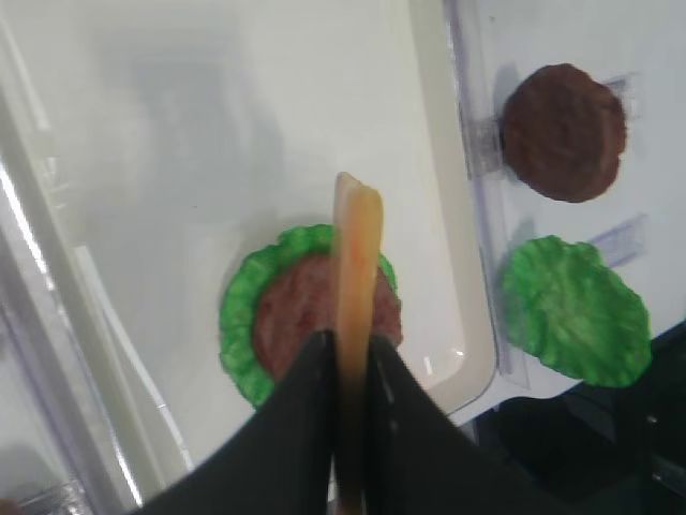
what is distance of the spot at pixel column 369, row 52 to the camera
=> ~12.9 in.
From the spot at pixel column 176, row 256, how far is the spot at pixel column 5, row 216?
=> ~3.3 in.
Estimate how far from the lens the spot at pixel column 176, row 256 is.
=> ~11.8 in.
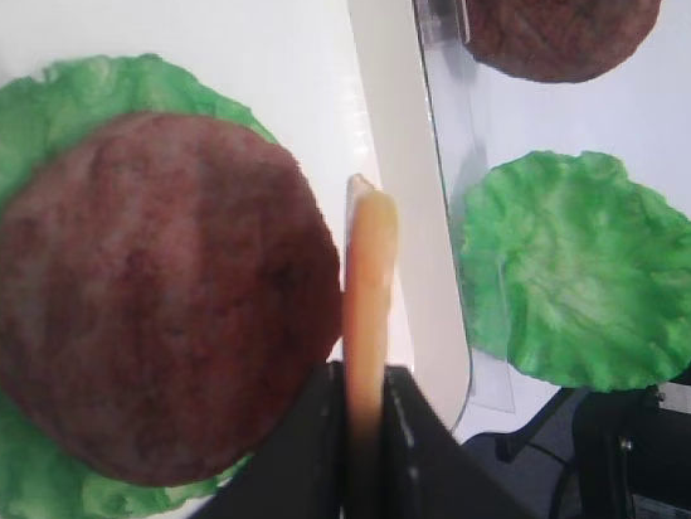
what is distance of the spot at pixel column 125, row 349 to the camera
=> ~5.5 in.
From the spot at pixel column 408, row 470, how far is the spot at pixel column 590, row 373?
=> ~9.6 in.
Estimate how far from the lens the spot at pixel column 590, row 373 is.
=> ~11.7 in.
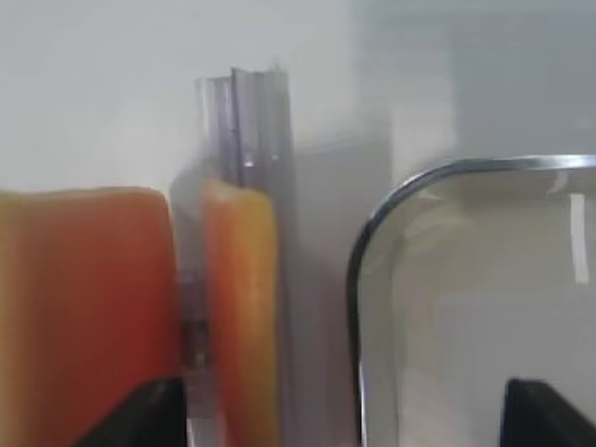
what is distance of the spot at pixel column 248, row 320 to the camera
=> ~4.4 in.
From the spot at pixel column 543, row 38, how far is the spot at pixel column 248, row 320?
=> ~4.7 in.
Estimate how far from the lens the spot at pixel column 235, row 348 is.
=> ~4.4 in.
